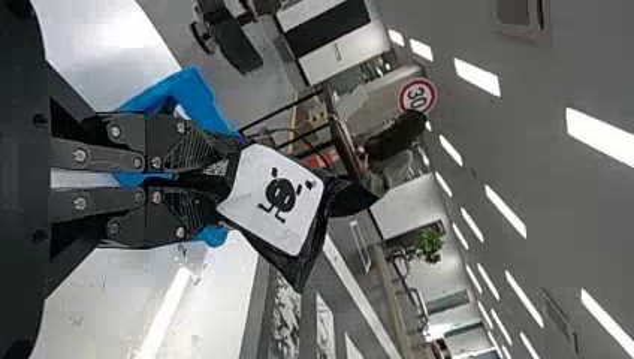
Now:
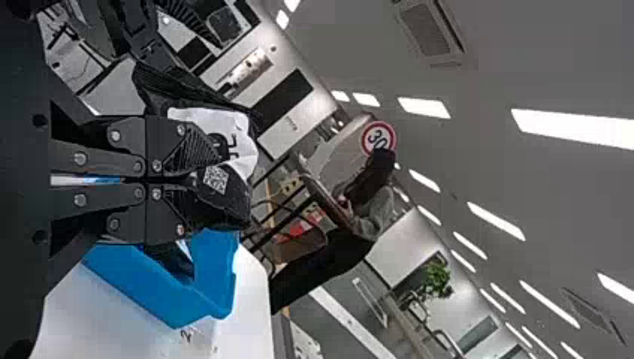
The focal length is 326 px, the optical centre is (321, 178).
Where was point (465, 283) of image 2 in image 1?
[455, 255]
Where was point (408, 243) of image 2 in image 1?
[415, 203]
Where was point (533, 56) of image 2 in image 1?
[617, 57]
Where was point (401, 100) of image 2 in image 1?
[456, 62]
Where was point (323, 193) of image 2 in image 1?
[345, 139]
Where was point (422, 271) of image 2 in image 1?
[418, 233]
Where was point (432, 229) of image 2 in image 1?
[442, 198]
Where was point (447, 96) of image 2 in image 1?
[505, 74]
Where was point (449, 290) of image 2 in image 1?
[436, 258]
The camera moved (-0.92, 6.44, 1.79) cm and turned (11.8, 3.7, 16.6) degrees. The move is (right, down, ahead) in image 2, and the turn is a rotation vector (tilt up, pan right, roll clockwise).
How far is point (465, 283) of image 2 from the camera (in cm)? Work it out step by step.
Same point in image 1: (455, 255)
Lens distortion: small
Without the rotation = (455, 255) rotated by (-11.8, -3.7, -16.6) degrees = (465, 285)
Disparity in y = 285 - 283 = 2 px, too small to triangulate
Depth by eye ≈ 719.8 cm
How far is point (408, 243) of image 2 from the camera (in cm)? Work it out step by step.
Same point in image 1: (415, 203)
Lens distortion: small
Without the rotation = (415, 203) rotated by (-11.8, -3.7, -16.6) degrees = (408, 245)
Disparity in y = 245 - 243 = 2 px, too small to triangulate
Depth by eye ≈ 727.3 cm
